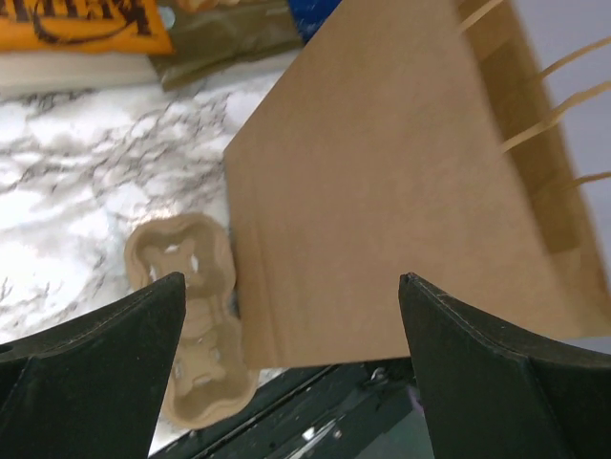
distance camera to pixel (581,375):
5.0 cm.
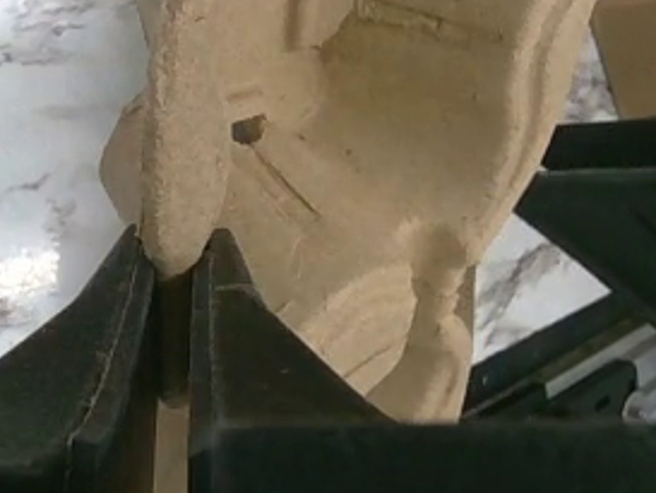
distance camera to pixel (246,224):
17.1 cm.
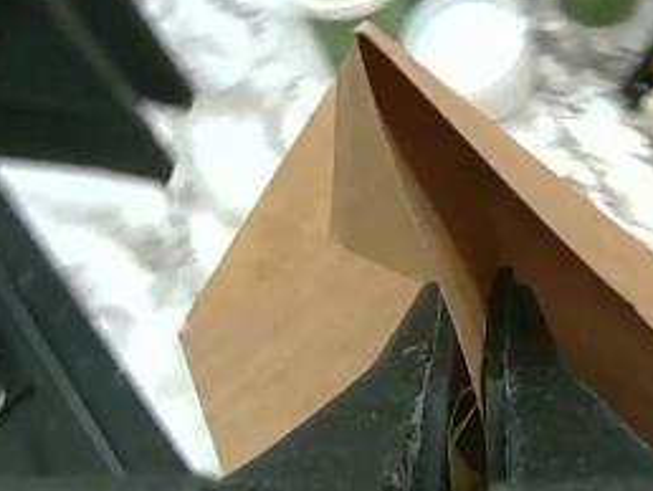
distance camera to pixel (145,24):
47.0 cm.
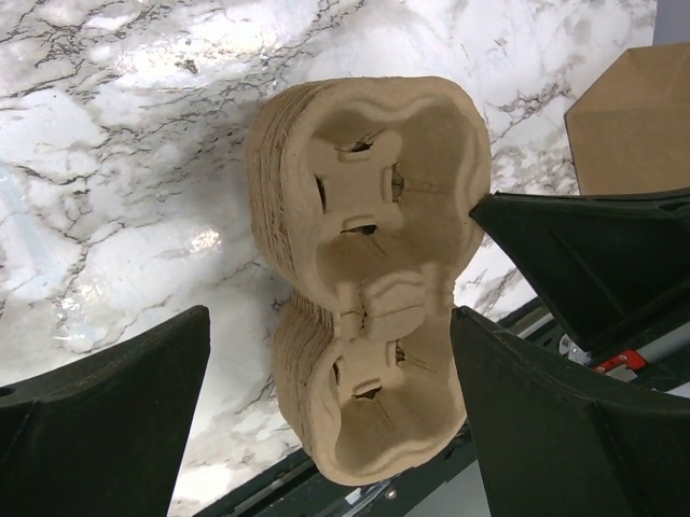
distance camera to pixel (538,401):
8.2 cm.
